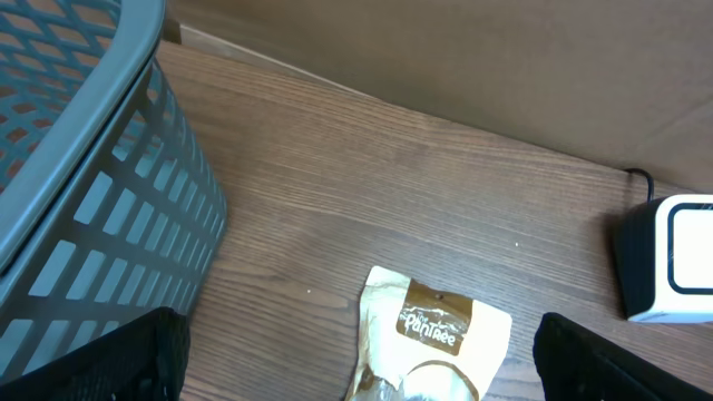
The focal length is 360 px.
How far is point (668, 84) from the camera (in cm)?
33.1
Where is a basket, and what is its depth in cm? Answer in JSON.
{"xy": [113, 199], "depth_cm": 18.7}
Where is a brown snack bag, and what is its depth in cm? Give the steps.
Position in the image: (435, 334)
Opposite edges: (360, 333), (504, 354)
Size in the image = √((504 − 360)² + (354 − 333)²) = 146 px
True size ≈ 14.7 cm
Depth = focal length × true size ÷ size in the image = 360 × 14.7 ÷ 146 = 36.2 cm
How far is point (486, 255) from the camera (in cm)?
41.0
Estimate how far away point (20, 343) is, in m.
0.155
